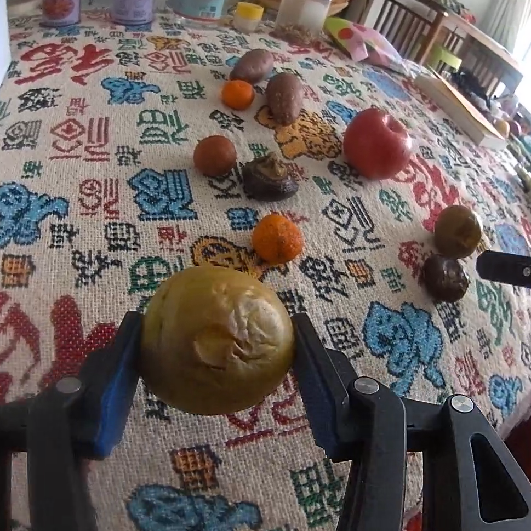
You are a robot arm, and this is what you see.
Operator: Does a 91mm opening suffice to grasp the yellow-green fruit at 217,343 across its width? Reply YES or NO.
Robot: YES
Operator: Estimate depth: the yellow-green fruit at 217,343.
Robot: Looking through the camera, the yellow-green fruit at 217,343 is about 87mm away.
